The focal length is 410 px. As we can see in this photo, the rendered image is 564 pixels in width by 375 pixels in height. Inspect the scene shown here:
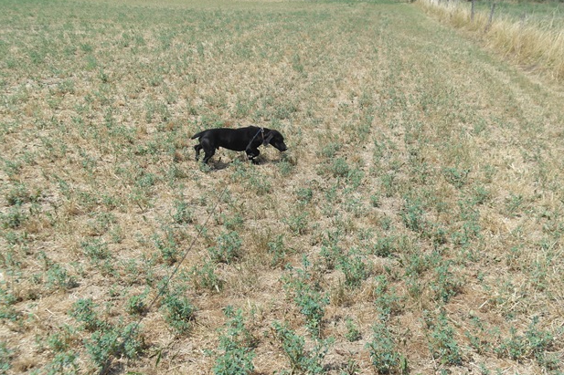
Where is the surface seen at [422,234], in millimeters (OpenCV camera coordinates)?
(1554, 512, 4518)

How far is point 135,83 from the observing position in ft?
33.5

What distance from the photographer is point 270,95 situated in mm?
9612

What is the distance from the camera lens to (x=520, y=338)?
3.14m

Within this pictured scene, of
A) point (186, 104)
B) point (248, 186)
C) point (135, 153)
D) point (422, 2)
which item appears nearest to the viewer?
point (248, 186)

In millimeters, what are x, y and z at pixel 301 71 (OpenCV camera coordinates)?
(565, -3378, 11906)

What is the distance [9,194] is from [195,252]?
8.69 feet

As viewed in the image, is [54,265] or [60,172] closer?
[54,265]

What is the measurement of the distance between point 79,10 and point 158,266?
26.5m

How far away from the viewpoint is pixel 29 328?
10.9 feet

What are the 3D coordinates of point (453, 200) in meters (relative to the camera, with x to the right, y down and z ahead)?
(2.21, 0.16, 5.24)

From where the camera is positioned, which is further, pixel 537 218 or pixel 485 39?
pixel 485 39

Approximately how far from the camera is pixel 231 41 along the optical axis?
53.5 ft

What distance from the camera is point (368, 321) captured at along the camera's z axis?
11.1 ft

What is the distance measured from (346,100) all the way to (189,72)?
4598mm

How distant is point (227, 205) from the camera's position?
525 centimetres

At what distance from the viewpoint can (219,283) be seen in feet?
12.6

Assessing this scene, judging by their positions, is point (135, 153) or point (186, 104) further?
point (186, 104)

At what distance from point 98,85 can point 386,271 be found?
8723 mm

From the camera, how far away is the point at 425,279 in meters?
3.82

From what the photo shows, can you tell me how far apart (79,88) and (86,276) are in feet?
22.8

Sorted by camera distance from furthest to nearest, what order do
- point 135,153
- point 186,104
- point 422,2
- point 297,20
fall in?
point 422,2
point 297,20
point 186,104
point 135,153

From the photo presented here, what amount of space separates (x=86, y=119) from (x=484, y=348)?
24.9 ft
